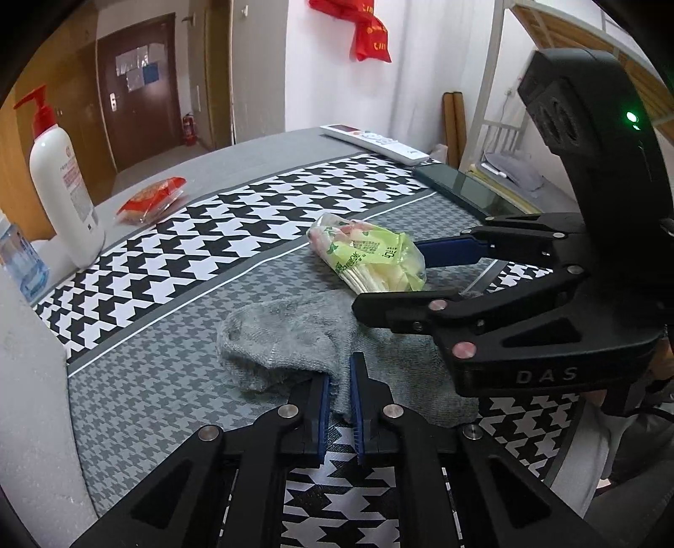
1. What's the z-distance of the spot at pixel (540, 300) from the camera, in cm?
7.5 centimeters.
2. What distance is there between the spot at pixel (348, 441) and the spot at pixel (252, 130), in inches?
67.9 inches.
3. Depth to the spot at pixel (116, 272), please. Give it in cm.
16.2 centimeters.
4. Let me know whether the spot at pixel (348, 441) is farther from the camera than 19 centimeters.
No.
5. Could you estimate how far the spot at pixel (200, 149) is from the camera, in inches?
94.3 inches.
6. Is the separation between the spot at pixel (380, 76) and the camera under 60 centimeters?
No.
